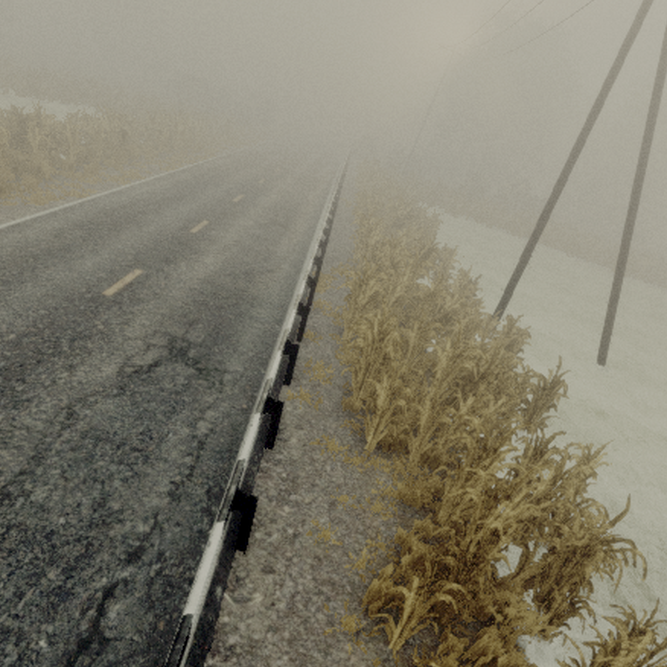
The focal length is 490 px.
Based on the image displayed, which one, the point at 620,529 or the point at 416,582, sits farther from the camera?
the point at 620,529

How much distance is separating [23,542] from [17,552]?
0.37 ft

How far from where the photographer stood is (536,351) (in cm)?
1692

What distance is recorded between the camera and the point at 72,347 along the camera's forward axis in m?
8.08

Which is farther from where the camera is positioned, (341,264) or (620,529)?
(341,264)

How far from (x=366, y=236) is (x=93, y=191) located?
31.1 feet

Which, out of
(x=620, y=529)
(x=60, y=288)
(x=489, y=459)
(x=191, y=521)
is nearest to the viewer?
(x=191, y=521)

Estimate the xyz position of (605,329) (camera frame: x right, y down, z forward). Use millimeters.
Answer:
(8721, -75, 15484)

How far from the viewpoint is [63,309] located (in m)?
9.13

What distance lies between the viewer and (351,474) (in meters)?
7.36

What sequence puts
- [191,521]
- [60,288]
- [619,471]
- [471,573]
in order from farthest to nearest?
1. [619,471]
2. [60,288]
3. [191,521]
4. [471,573]

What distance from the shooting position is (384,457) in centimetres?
796

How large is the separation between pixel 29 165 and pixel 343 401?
15.2 meters

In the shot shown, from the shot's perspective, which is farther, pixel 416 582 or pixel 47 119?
pixel 47 119

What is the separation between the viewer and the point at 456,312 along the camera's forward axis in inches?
533

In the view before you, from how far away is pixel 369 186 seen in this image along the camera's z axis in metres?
34.4

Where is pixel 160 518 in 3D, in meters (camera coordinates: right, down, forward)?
(-1.99, 2.15, 5.49)

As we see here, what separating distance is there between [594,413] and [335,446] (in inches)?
361
